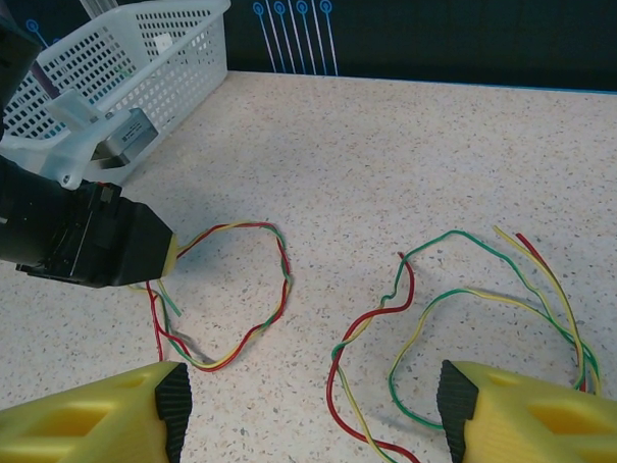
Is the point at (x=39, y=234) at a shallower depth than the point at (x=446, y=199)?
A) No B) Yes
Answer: B
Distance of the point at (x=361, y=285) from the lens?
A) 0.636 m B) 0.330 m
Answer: B
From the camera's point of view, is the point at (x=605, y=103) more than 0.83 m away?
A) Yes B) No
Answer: B
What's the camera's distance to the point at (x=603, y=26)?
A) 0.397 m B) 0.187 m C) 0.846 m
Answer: A
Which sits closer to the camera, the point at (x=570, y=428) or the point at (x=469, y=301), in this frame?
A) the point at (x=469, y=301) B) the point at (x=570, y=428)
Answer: B
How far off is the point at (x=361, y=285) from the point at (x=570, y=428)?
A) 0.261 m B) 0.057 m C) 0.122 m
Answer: A
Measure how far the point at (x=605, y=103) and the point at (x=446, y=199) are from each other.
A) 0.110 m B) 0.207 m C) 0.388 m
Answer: B
